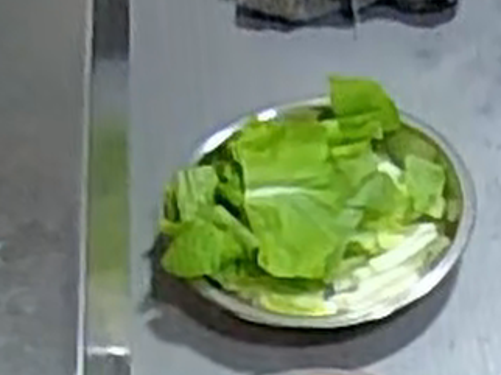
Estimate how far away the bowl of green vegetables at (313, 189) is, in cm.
62.4
